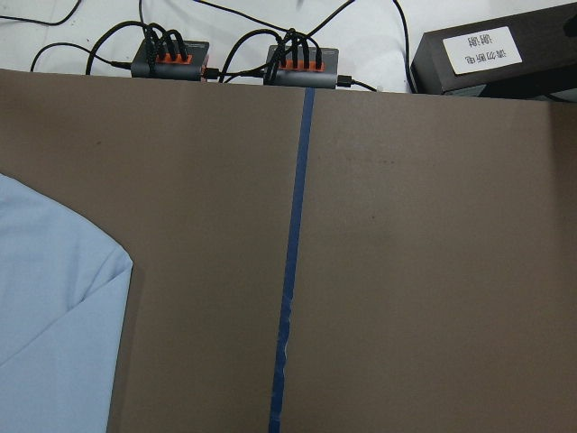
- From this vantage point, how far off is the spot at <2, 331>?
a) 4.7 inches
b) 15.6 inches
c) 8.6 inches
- b) 15.6 inches
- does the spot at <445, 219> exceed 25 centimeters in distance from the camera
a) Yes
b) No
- a) Yes
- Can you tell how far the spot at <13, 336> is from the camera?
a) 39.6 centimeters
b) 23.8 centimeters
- a) 39.6 centimeters
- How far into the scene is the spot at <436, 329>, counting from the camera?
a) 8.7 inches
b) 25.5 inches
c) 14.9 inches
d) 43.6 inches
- c) 14.9 inches
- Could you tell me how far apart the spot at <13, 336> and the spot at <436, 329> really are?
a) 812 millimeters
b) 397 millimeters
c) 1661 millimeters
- b) 397 millimeters
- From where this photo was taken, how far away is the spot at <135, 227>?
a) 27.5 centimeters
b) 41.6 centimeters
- b) 41.6 centimeters
